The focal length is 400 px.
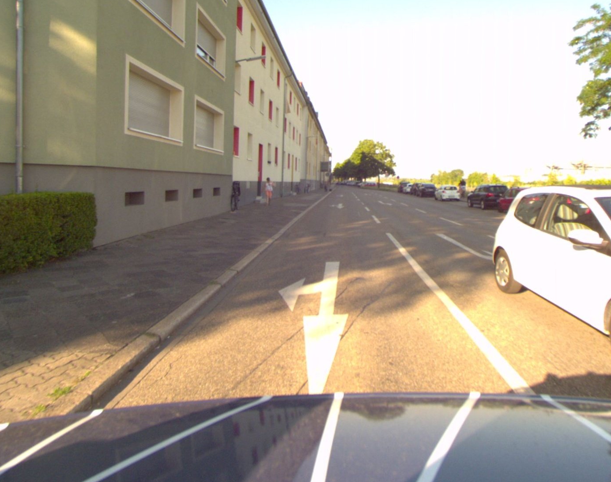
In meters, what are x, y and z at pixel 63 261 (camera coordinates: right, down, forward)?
(-3.96, 0.29, 7.14)

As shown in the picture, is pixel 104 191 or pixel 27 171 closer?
pixel 27 171

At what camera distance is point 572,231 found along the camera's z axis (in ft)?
14.4

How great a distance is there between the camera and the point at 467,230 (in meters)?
13.5

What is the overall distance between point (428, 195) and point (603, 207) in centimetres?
4136

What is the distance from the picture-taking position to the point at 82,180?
25.9ft

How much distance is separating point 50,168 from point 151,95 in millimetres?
3858

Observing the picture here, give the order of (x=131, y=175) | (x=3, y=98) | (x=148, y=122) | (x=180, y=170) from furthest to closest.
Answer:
(x=180, y=170) > (x=148, y=122) > (x=131, y=175) > (x=3, y=98)

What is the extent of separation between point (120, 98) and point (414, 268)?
22.7 ft

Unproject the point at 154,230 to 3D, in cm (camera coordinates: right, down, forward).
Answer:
(-381, -30, 1074)

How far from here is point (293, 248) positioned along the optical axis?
32.9 feet

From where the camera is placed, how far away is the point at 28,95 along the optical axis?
720 cm

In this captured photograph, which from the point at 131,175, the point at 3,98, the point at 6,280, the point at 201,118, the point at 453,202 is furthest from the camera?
the point at 453,202

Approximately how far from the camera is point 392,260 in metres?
8.29

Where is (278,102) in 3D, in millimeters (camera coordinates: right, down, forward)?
(-1884, -10406, 29315)

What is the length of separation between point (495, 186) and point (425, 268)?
19.9 m

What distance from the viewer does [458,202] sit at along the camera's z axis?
34.1 meters

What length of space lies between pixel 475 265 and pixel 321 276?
310 cm

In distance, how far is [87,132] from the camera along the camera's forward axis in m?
7.72

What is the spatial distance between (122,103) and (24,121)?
191cm

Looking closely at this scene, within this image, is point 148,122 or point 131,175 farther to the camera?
point 148,122

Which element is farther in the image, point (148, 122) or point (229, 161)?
point (229, 161)

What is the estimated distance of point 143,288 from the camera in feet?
20.7
